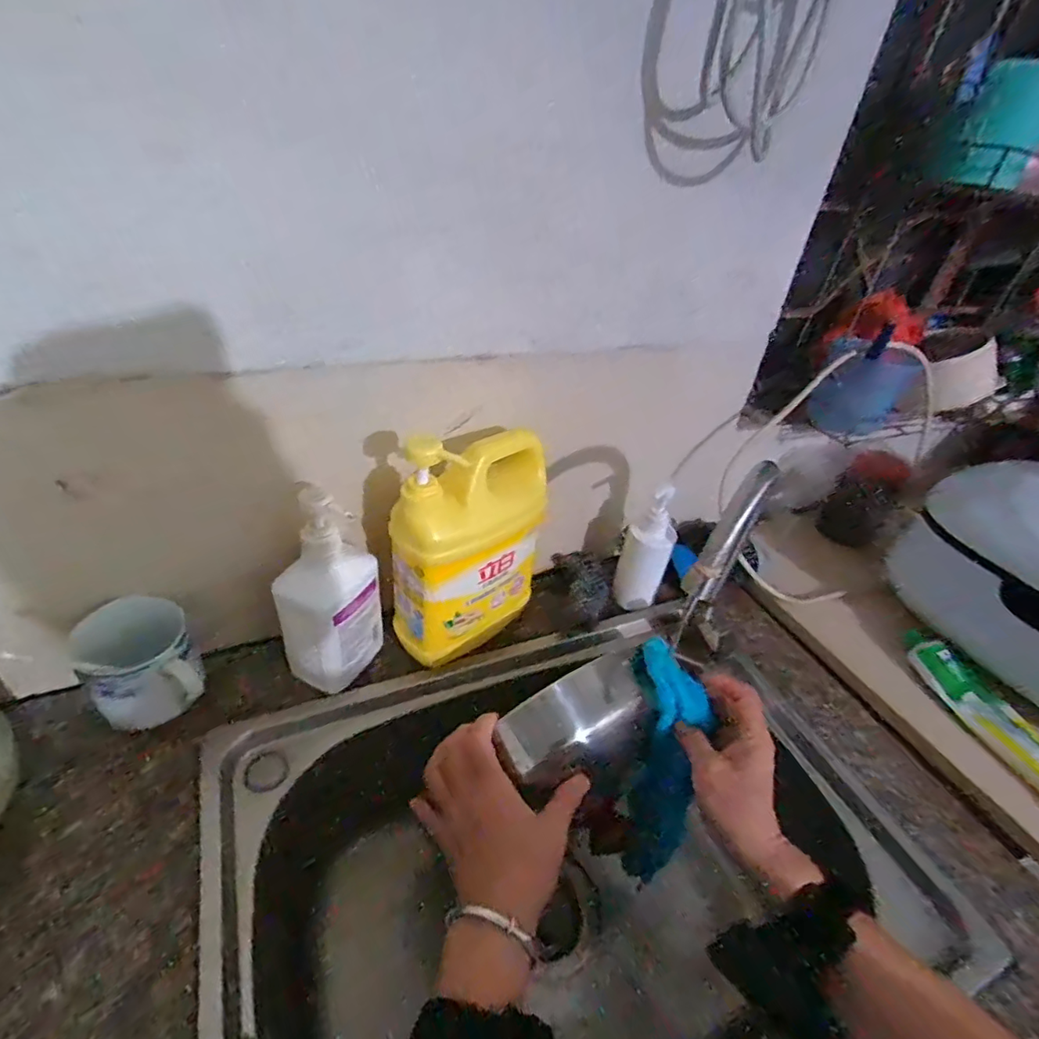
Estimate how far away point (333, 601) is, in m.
0.438
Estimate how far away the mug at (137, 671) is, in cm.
42.4
